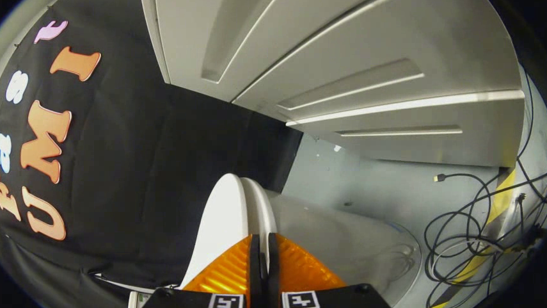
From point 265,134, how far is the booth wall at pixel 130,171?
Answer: 78.0 centimetres
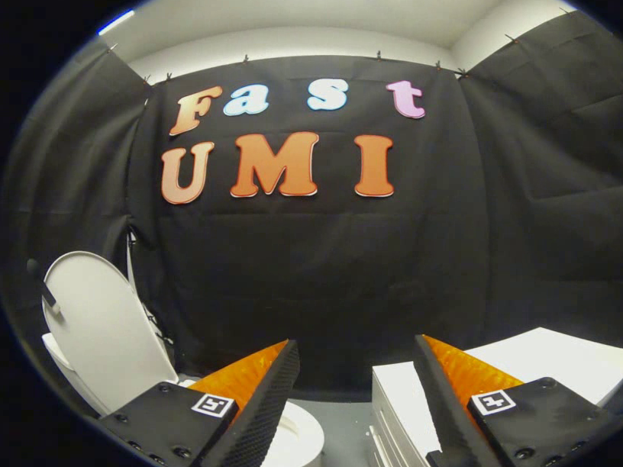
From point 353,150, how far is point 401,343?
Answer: 107.7 centimetres
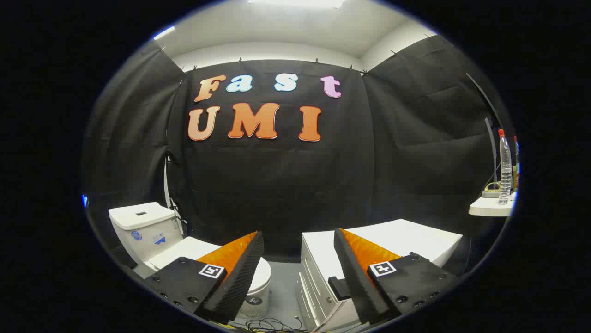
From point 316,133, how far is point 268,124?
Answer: 38.4 centimetres
